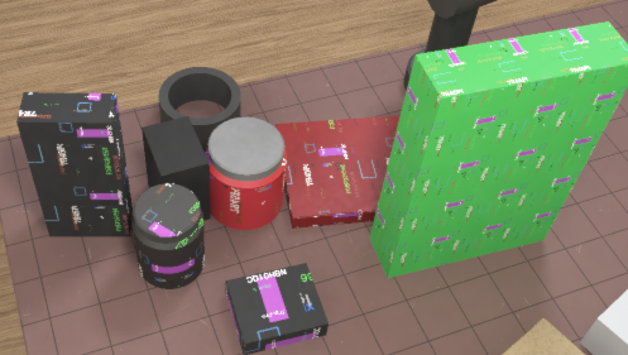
I need to know which is nearer the camera, the surface at [451, 62] or the surface at [56, 211].
[a] the surface at [451, 62]
[b] the surface at [56, 211]
-> [a]
Tell me which of the surface at [296, 29] and the surface at [495, 195] sits nearer to the lens.
[a] the surface at [296, 29]
[b] the surface at [495, 195]
-> [b]
Depth reading at the surface at [501, 234]?
[a] 0.259 meters
[b] 0.877 meters
[c] 1.614 meters
[d] 0.477 meters
-> [b]
Find the depth of the jar seen at [168, 235].
[a] 1.114 meters
[b] 0.524 meters
[c] 0.359 meters
[d] 0.764 meters
-> [d]
